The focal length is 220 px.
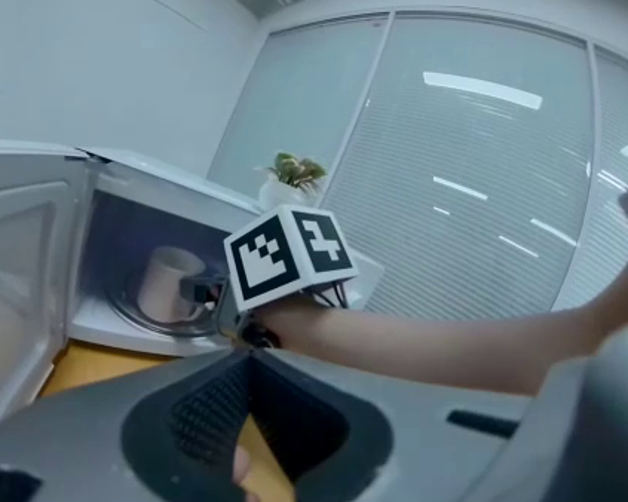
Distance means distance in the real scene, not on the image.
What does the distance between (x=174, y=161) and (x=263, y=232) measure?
1808mm

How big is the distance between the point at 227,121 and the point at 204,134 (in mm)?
252

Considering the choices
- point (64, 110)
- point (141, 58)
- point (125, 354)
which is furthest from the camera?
point (141, 58)

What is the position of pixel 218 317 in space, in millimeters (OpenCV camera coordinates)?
(-80, 59, 179)

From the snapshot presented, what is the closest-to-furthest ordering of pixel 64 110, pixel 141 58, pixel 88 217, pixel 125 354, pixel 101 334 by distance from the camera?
pixel 88 217, pixel 101 334, pixel 125 354, pixel 64 110, pixel 141 58

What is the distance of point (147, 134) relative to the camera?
4.030 ft

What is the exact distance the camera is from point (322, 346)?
17.1 cm

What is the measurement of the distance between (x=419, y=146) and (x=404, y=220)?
0.341m

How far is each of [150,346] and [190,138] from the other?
1790mm

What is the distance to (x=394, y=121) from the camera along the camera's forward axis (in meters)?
1.000

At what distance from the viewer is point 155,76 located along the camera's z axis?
1.094 metres

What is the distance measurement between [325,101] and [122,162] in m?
1.330

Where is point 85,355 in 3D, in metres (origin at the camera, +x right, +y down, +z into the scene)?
(-0.284, 0.148, 0.181)

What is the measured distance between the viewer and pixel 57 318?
5.32 inches

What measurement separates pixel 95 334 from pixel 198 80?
1975 millimetres

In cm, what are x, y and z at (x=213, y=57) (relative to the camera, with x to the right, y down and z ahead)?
(-73.3, -162.0, 134.0)

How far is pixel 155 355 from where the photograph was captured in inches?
10.29

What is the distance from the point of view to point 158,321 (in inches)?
10.15

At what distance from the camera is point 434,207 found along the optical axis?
2.975 ft

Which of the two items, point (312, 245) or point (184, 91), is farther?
point (184, 91)

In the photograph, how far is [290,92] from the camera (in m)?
1.331

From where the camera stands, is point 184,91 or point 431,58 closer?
point 431,58
